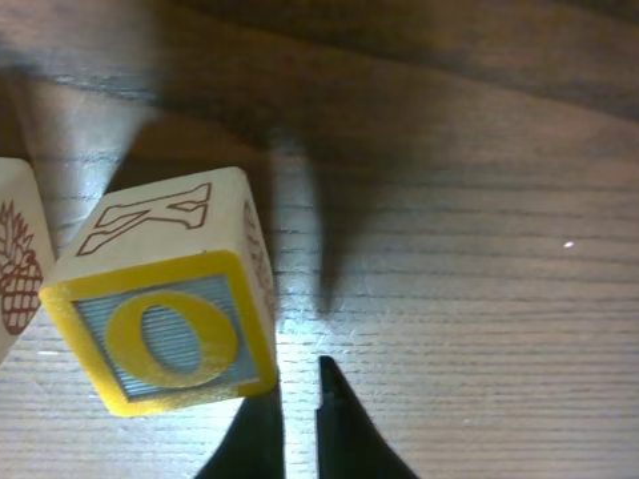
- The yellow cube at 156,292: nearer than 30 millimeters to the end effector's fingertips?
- no
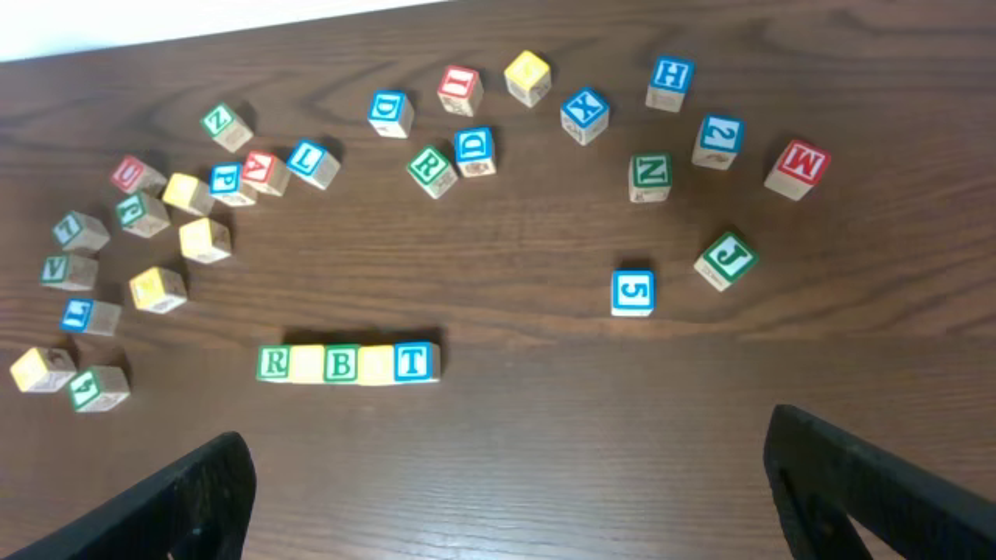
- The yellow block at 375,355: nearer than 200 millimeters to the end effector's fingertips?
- no
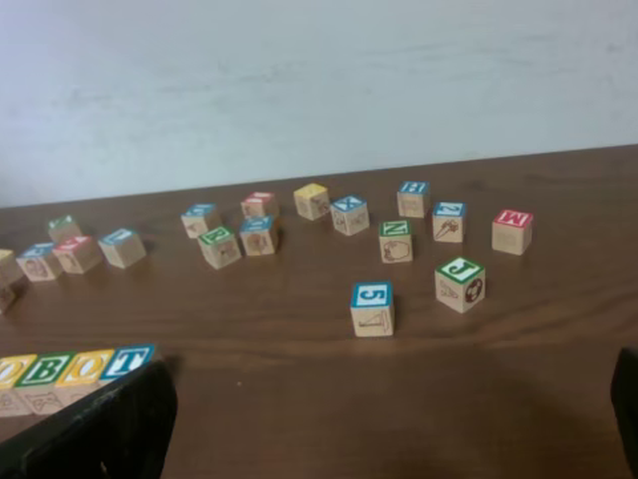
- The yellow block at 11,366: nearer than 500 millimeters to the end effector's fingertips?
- yes
